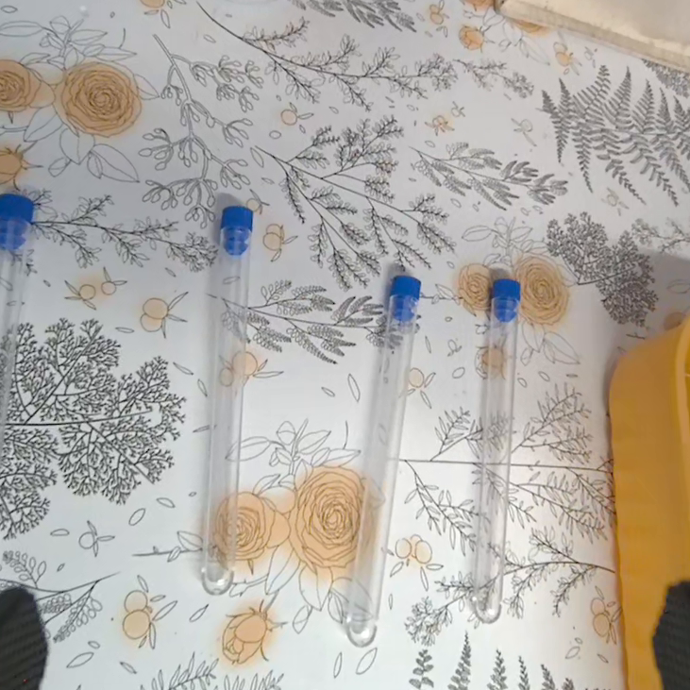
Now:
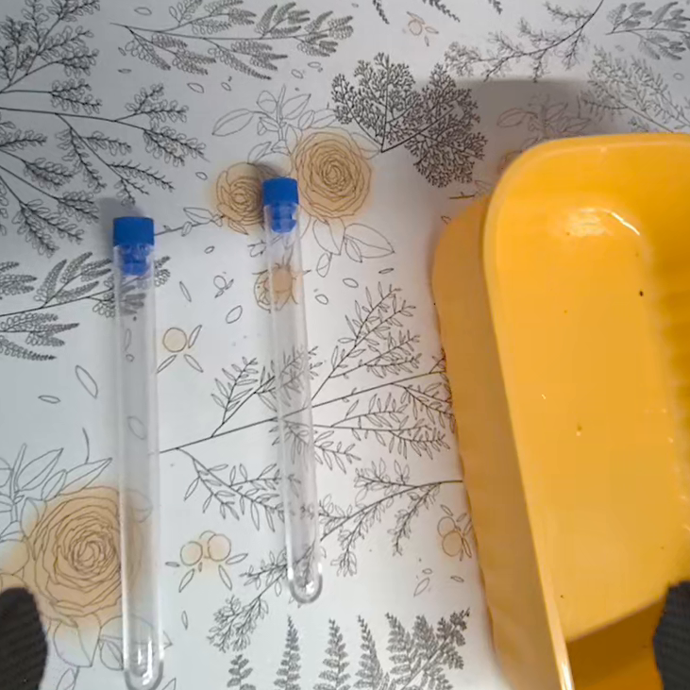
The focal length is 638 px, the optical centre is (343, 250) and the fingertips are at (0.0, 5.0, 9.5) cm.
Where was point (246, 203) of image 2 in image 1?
[478, 293]
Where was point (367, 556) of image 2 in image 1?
[532, 607]
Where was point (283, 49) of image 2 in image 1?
[517, 192]
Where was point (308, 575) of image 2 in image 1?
[486, 603]
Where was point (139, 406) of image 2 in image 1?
[386, 418]
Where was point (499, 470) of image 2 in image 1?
[664, 557]
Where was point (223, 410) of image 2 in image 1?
[440, 443]
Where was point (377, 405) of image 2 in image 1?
[553, 481]
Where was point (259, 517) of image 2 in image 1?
[455, 539]
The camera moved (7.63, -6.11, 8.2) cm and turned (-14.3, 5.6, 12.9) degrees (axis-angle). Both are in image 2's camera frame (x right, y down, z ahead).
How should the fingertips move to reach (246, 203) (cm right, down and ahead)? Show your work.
In image 1: (478, 293)
Lens distortion: small
With the camera's turn undone = (478, 293) rotated by (14.3, -5.6, -12.9) degrees = (404, 110)
Disparity in x = 404 − 246 = 158 px
Pixels from centre = 404 − 343 = 61 px
Depth = (focal length × move right − pixels from centre × move ahead) ÷ disparity = (638 × 7.63 − 61 × 8.2) ÷ 158 = (4867.94 − 500.2) ÷ 158 = 4367.74 ÷ 158 = 27.6 cm
Right of the camera = (x − centre x) × depth ÷ focal length = (246 − 343) × 27.6 ÷ 638 = -4.2 cm
Down from the camera = (y − centre y) × depth ÷ focal length = (203 − 250) × 27.6 ÷ 638 = -2.0 cm
From the fingertips = (right, down, depth) − fingertips = (-4.2, -2.0, 27.6) − (0.0, 5.0, 9.5) = (-4.2, -7.0, 18.1) cm
Would the fingertips close on that exact spot? no
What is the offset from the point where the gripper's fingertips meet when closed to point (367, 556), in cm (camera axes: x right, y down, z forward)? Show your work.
In image 1: (532, 607)
Lens distortion: small
With the camera's turn undone = (532, 607) rotated by (14.3, -5.6, -12.9) degrees = (502, 378)
Disparity in y = 378 − 556 = -178 px
Pixels from centre = 378 − 250 = 128 px
Depth = (focal length × move down − pixels from centre × move ahead) ÷ disparity = (638 × (-6.11) − 128 × 8.2) ÷ (-178) = (-3898.18 − 1049.6) ÷ (-178) = -4947.78 ÷ (-178) = 27.8 cm
Right of the camera ≈ 1.1 cm
Down from the camera ≈ 12.5 cm
From the fingertips = (right, down, depth) − fingertips = (1.1, 12.5, 27.8) − (0.0, 5.0, 9.5) = (1.1, 7.5, 18.3) cm
Would the fingertips close on that exact spot? no
